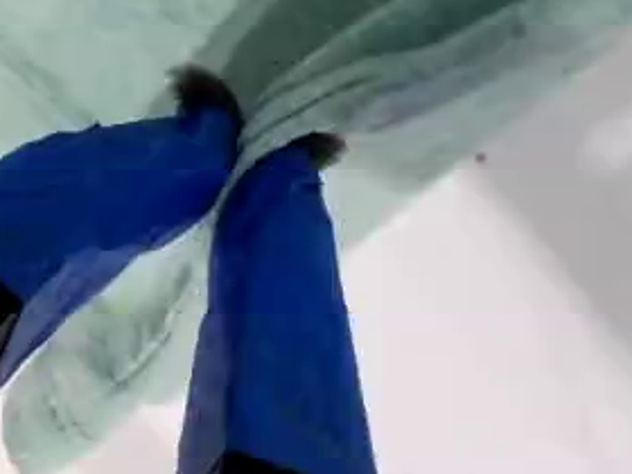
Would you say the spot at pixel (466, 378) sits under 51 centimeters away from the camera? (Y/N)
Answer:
Y
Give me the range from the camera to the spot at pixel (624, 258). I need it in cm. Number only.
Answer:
20.8
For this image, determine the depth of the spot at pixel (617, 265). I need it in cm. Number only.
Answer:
21.0
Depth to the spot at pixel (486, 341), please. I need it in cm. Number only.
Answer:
23.0
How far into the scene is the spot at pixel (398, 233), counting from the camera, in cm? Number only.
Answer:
22.0
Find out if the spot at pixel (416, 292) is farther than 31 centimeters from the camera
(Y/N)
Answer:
N
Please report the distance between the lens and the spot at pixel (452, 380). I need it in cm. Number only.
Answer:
23.9
